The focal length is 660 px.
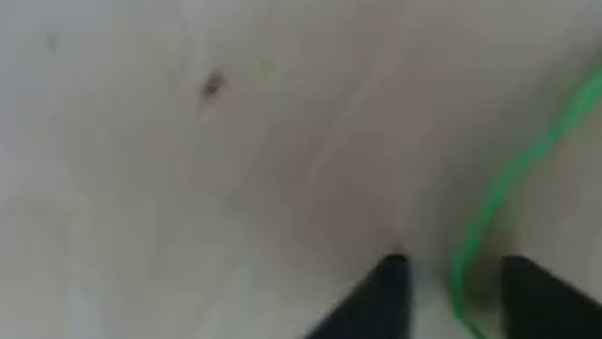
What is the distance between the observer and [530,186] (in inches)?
3.76

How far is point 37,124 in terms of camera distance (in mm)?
101

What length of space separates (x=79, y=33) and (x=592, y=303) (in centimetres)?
8.0

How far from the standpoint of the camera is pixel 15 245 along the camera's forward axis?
0.11m

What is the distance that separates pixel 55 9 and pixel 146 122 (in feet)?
0.07

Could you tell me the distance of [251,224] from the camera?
10.1 centimetres

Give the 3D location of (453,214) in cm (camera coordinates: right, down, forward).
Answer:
(2.3, 0.7, 9.8)

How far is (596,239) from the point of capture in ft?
0.32

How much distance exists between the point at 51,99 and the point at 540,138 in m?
0.07

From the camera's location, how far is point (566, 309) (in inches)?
3.12

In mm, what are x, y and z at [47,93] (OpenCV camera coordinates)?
(-36, -11, 99)

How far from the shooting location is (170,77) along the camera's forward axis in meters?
0.10

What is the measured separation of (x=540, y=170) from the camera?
0.10m

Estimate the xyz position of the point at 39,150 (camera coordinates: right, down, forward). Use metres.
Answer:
(-0.038, -0.003, 0.102)

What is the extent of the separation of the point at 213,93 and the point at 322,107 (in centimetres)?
1.6

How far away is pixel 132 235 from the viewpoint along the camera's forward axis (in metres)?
0.10

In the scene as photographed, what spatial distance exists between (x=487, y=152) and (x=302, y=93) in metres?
0.03

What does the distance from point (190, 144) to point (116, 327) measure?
1.31 inches
